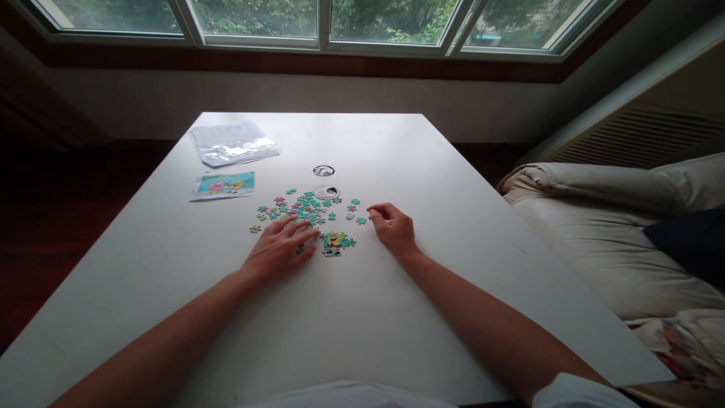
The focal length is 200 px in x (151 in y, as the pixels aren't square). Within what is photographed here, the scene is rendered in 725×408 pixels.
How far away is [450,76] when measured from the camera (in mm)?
1476

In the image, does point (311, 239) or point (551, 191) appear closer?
point (311, 239)

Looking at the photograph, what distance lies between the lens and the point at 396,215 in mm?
383

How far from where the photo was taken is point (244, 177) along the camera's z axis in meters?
0.484

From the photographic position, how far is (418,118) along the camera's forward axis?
85.9 cm

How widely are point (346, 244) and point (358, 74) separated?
156.9 centimetres

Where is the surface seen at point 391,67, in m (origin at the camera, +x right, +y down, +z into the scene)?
(0.179, -1.175, 1.288)

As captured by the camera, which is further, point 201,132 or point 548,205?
point 548,205

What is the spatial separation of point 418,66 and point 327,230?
158.7 centimetres

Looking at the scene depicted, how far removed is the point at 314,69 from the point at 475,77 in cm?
113.9

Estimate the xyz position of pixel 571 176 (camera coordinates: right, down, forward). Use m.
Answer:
(1.016, -0.188, 1.188)

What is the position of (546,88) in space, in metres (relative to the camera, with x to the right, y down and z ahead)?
(1.332, -1.142, 1.680)

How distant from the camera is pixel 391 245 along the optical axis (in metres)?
0.368

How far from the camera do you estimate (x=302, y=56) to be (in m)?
1.122

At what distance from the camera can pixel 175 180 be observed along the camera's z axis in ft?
1.437

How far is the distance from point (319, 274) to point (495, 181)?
2.753 meters

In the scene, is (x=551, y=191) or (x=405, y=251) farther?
(x=551, y=191)

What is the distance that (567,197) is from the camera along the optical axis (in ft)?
4.117

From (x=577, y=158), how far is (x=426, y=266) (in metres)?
2.151

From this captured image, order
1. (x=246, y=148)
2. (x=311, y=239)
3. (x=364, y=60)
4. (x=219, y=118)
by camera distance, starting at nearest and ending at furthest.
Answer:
1. (x=311, y=239)
2. (x=246, y=148)
3. (x=219, y=118)
4. (x=364, y=60)

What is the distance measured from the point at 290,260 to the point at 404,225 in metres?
0.214

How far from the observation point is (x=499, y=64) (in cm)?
139.0

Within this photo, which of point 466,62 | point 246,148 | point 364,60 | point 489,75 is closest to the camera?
point 246,148
